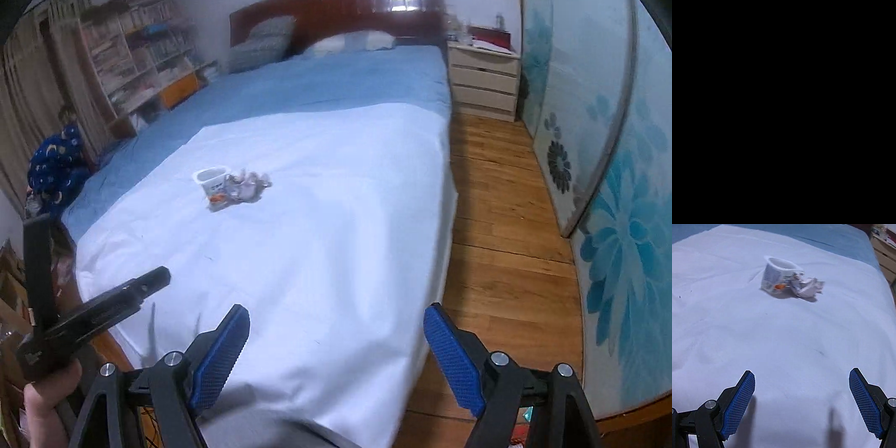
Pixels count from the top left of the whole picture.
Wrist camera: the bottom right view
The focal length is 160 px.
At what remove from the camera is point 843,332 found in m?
0.241

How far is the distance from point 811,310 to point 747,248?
1.068 ft

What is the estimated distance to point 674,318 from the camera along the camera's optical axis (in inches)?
7.92

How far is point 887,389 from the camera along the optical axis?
0.185 meters

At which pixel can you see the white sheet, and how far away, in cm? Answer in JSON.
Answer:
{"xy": [723, 328], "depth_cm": 20.8}

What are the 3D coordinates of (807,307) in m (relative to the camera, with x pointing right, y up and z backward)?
(0.040, 0.048, -0.266)

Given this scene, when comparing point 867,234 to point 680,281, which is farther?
point 867,234

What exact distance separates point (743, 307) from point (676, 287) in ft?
0.521

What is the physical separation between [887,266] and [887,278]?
16.5cm

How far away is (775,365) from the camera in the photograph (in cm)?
18.2

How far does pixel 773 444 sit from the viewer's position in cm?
12.2

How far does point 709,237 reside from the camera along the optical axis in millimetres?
478

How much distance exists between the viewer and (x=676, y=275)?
0.281m

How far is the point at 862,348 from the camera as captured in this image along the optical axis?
0.226 m

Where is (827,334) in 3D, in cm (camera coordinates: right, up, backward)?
(6.5, 0.2, -23.1)

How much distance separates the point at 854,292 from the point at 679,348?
369 mm

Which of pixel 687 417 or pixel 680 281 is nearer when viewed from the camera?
pixel 687 417

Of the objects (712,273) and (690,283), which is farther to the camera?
(712,273)
